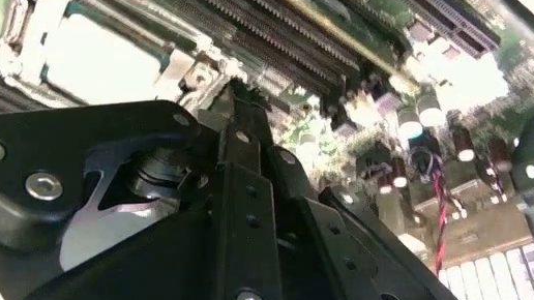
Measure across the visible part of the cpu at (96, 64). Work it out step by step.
Real span ≈ 4.3 cm
Opposite edges: (54, 43), (152, 92)
Span in pixels = √((152 - 54)² + (92 - 43)²) = 110 px
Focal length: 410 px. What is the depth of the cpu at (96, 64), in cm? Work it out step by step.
Distance = focal length × real span / span in pixels = 410 × 4.3 / 110 = 16.0 cm
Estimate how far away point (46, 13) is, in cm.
15.2
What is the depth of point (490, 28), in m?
0.129
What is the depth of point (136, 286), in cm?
6.5
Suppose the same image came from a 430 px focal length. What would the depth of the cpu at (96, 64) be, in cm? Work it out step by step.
Distance = focal length × real span / span in pixels = 430 × 4.3 / 110 = 16.8 cm
